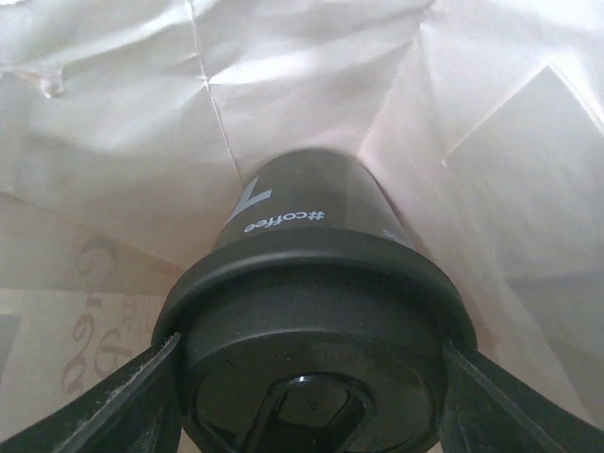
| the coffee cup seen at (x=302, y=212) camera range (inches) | 3.9 |
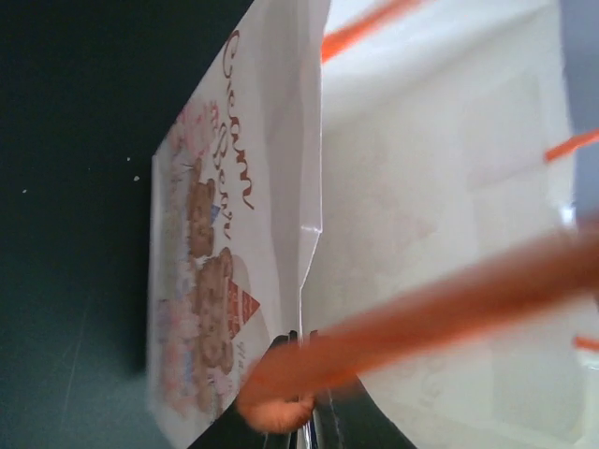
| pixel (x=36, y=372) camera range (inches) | 10.8 |
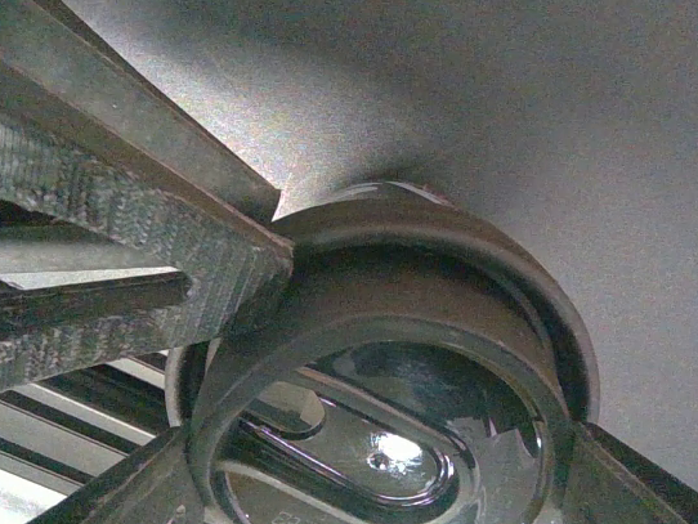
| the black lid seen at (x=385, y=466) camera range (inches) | 3.8 |
